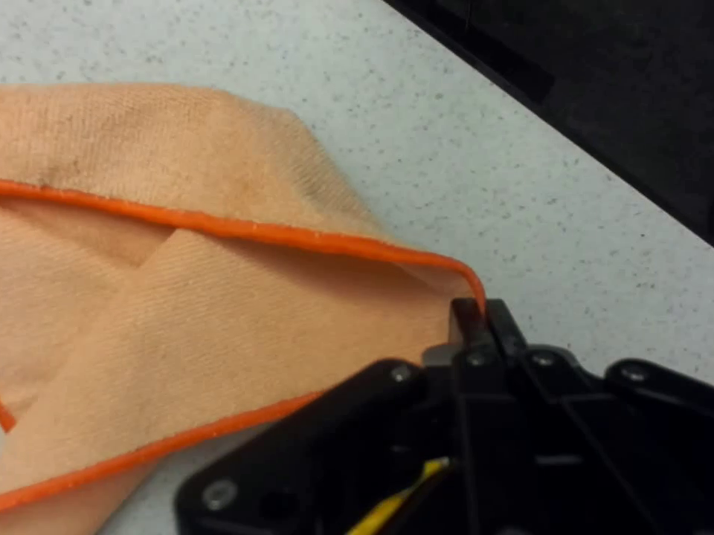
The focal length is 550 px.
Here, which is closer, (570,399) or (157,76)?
(570,399)

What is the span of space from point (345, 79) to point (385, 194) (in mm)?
49

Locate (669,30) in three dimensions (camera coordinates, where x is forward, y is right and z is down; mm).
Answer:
(1066, 620, -470)

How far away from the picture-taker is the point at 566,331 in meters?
0.236

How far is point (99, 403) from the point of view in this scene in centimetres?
19.6

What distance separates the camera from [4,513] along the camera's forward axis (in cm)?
20.0

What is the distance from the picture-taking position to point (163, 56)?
0.220 m

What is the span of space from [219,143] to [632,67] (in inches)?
43.70

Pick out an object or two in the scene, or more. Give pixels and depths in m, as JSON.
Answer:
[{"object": "cloth", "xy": [193, 319], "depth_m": 0.200}]

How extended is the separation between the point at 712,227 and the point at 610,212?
1.085m

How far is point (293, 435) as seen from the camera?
10.1cm

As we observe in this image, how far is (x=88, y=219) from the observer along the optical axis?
21.2 centimetres

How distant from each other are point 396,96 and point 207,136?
7.7cm

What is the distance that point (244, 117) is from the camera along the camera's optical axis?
0.205m

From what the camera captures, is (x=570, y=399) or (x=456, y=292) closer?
(x=570, y=399)

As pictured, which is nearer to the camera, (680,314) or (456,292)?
(456,292)

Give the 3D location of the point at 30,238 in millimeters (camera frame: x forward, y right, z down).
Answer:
(207, -121, -11)

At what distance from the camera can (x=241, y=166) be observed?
0.202m
